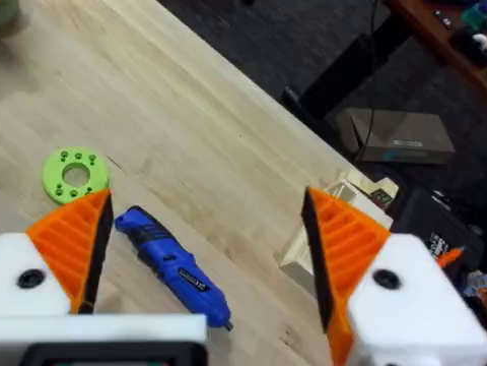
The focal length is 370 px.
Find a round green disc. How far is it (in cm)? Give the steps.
Pixel: (70, 158)
Endpoints: (43, 183), (102, 160)
Span in pixels = √((102 - 43)² + (183 - 160)²) = 63 px
Real span ≈ 8.6 cm
Distance = focal length × real span / span in pixels = 370 × 8.6 / 63 = 50.5 cm
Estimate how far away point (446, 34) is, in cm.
120.7
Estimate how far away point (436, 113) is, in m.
2.272
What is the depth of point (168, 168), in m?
0.594
